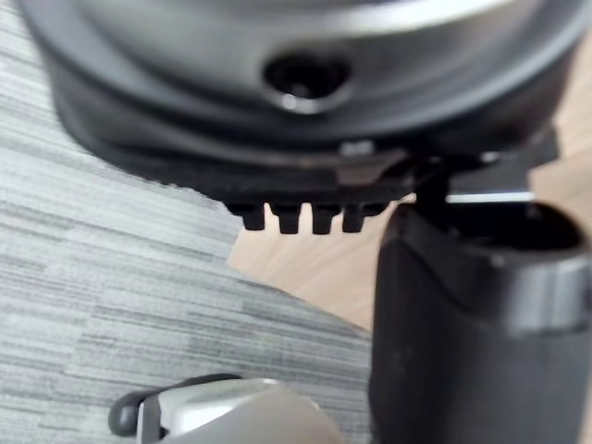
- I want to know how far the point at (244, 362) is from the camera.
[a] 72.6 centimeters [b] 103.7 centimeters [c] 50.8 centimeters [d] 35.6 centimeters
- c
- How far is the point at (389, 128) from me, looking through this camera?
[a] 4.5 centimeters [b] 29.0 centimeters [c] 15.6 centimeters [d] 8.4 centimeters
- a
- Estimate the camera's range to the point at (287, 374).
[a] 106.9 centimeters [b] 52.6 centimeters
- b
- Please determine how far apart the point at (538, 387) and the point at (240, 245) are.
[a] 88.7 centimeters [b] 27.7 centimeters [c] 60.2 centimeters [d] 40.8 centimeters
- d
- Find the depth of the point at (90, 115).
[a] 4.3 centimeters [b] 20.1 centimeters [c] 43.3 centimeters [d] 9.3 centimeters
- a
